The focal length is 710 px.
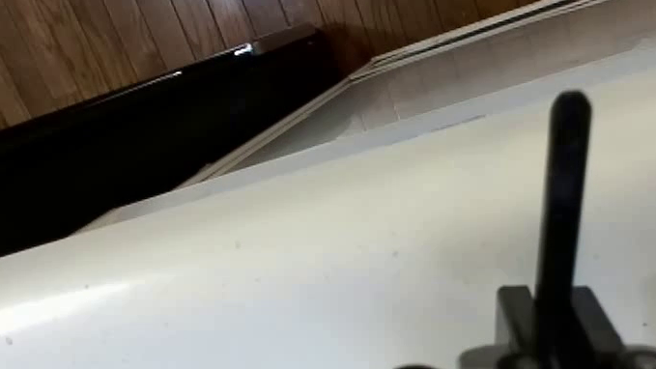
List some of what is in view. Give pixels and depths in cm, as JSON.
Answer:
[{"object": "counter", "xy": [281, 284], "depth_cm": 20.1}]

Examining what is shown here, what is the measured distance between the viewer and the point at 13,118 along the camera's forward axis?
55.96 inches

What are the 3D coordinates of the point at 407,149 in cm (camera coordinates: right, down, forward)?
(2.2, -1.0, 19.6)

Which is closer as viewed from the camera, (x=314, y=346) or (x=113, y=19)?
(x=314, y=346)

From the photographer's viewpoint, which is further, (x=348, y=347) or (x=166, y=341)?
(x=166, y=341)

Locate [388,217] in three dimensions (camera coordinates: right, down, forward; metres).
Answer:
(0.016, 0.009, 0.186)

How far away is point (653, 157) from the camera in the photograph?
15.9 cm

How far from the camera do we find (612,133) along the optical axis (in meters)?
0.166

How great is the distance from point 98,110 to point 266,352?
1.478 feet

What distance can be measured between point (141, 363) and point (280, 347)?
0.161 ft

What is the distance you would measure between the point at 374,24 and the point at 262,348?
952mm

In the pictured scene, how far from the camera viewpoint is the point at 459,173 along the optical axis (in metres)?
0.181

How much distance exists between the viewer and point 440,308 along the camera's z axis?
0.187 metres

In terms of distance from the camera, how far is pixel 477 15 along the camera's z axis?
105.4 centimetres

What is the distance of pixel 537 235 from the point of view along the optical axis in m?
0.171

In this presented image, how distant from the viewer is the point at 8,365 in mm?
245

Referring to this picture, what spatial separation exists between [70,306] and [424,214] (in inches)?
4.70

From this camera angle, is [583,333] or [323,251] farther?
[323,251]
